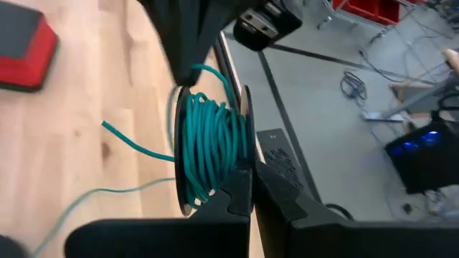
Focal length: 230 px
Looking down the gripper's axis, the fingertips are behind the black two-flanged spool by 23mm.
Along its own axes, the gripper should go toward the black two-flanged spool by 2mm to the left and 24mm up.
